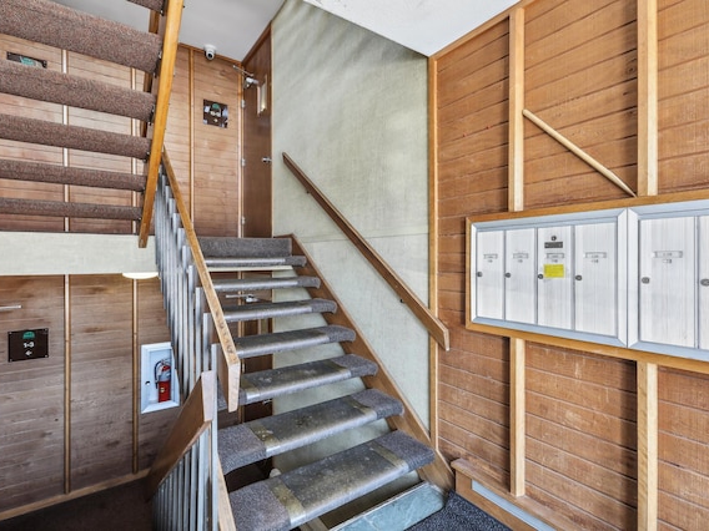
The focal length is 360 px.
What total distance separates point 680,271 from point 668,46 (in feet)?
2.42

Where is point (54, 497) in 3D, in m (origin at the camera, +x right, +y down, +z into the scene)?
(-3.08, 2.38, 3.62)

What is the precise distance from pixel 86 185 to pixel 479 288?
247cm

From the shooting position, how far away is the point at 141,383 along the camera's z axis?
4.07 m

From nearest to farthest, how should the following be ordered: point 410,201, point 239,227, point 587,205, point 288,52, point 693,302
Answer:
point 693,302
point 587,205
point 410,201
point 288,52
point 239,227

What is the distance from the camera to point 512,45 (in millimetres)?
1612

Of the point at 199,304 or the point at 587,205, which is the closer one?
the point at 587,205

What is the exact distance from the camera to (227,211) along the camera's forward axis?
4.61 meters

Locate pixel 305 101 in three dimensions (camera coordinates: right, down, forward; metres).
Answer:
(-0.47, -1.54, 3.39)

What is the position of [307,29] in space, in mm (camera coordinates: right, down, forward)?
(-435, -2174, 3321)

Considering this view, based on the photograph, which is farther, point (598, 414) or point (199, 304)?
point (199, 304)

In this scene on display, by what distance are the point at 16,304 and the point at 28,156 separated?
1.48 metres

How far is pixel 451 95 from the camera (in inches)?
76.2

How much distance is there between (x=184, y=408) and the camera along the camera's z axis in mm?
1717

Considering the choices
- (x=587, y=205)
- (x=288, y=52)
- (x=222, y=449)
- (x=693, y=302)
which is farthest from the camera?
(x=288, y=52)

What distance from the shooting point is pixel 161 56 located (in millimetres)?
1738

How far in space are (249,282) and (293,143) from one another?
5.33 feet

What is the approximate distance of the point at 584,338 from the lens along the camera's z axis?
1385 millimetres

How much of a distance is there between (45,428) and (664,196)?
5.13m

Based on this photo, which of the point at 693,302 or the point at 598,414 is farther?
the point at 598,414

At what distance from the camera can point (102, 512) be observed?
11.6 feet

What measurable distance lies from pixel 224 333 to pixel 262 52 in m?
4.00

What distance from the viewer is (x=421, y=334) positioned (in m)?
2.13
